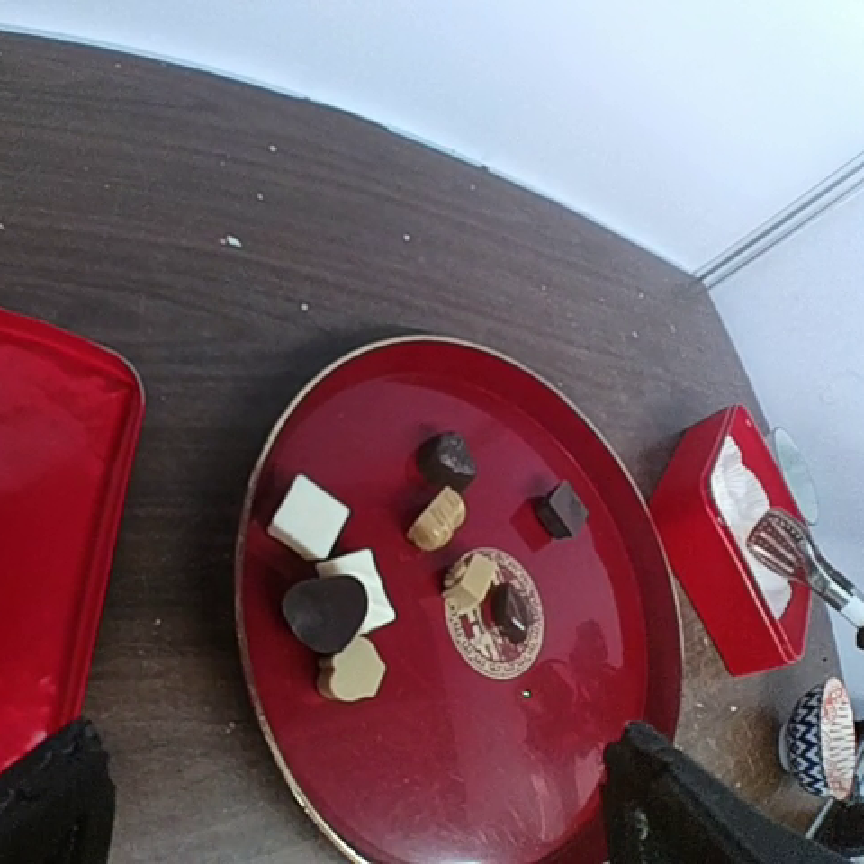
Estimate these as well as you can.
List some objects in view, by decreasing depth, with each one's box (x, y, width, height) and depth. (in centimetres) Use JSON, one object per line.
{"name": "white paper towel", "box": [709, 437, 83, 182], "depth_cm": 48.2}
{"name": "red box", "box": [650, 405, 162, 270], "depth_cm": 39.3}
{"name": "blue patterned bowl", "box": [779, 677, 76, 122], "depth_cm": 36.5}
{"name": "dark chocolate", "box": [535, 482, 52, 58], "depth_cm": 33.5}
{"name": "dark chocolate", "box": [418, 432, 59, 61], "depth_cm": 30.5}
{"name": "dark chocolate", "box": [490, 583, 41, 61], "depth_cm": 29.6}
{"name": "caramel colored chocolate", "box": [407, 486, 59, 65], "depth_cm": 28.6}
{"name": "caramel colored chocolate", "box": [443, 553, 54, 63], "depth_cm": 27.9}
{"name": "round red tray", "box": [236, 337, 446, 527], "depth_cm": 26.1}
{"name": "white chocolate", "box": [317, 549, 79, 85], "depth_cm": 25.4}
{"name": "white chocolate", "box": [268, 475, 81, 87], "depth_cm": 24.8}
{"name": "dark chocolate", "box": [283, 576, 86, 79], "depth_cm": 23.2}

